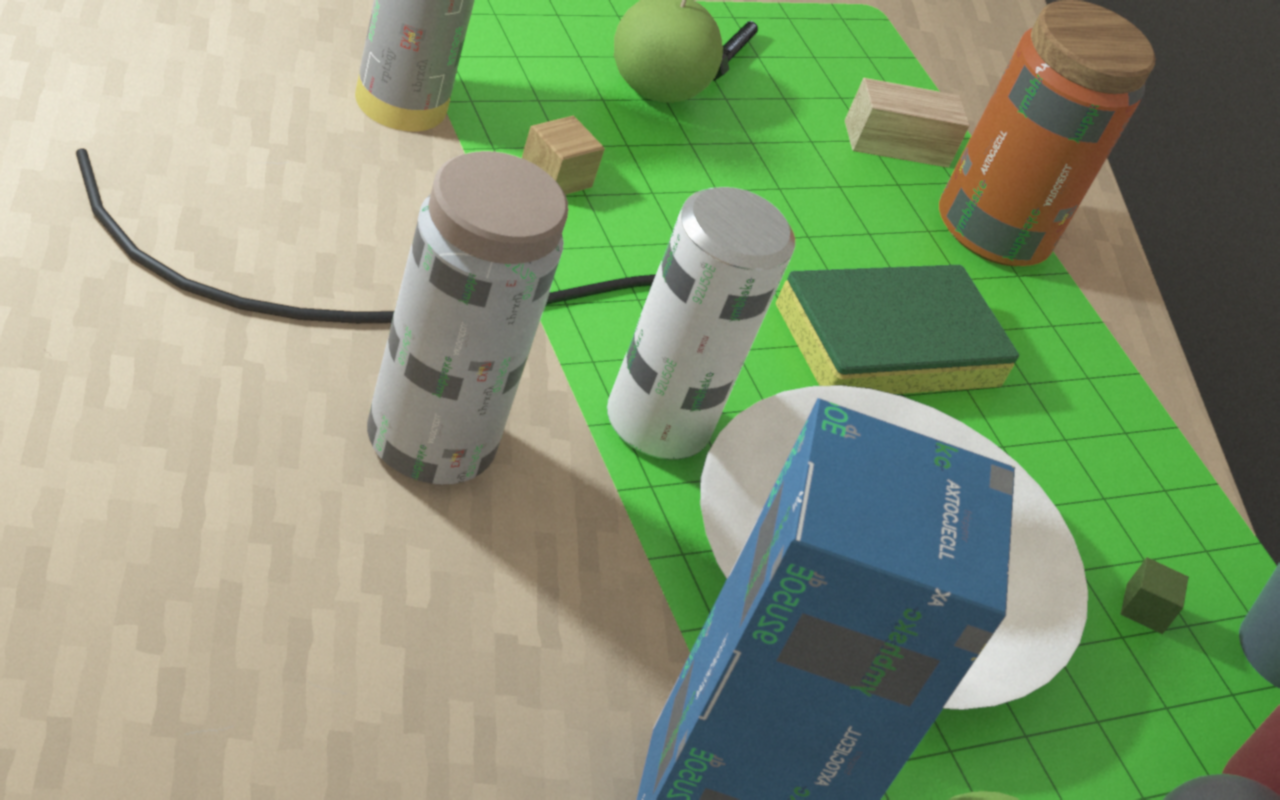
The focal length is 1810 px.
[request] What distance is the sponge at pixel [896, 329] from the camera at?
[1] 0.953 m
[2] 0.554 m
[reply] 1
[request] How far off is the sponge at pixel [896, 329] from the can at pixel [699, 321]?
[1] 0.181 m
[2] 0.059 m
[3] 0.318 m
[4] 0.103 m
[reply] 1
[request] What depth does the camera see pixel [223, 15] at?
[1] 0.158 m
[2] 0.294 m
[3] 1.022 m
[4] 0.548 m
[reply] 3
